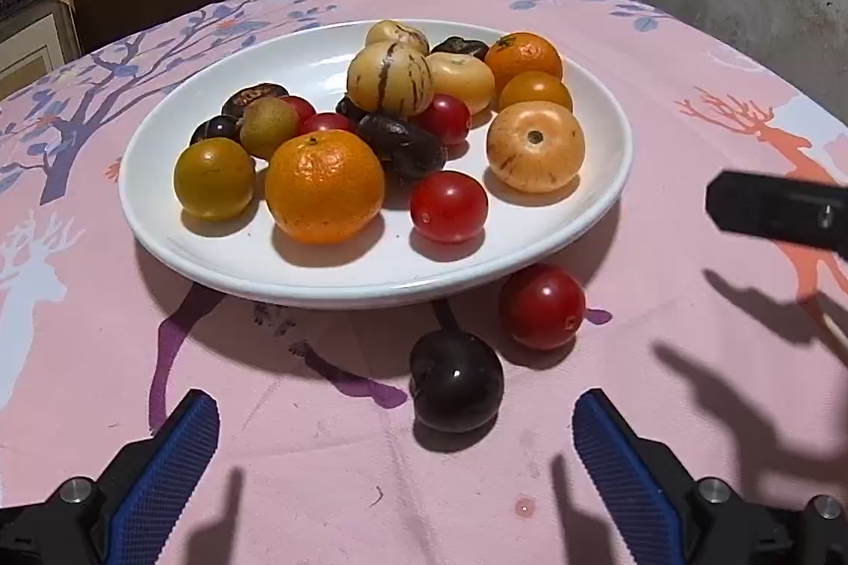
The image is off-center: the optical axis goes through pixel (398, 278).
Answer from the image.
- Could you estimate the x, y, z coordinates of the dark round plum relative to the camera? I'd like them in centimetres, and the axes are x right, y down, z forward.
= (1.8, 3.2, 12.8)
